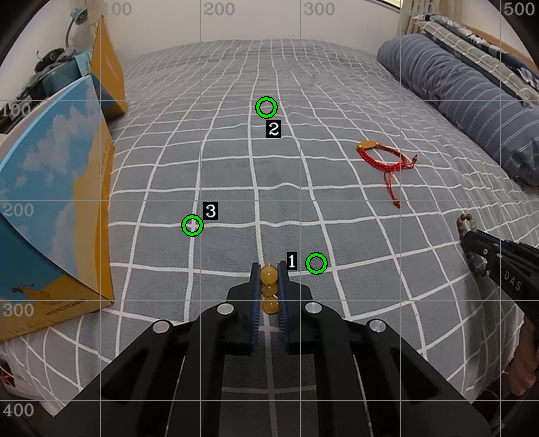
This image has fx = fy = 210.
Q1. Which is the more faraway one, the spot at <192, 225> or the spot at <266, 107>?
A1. the spot at <266, 107>

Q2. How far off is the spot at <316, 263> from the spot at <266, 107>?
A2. about 10.0 inches

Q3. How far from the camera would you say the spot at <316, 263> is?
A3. about 5.3 inches

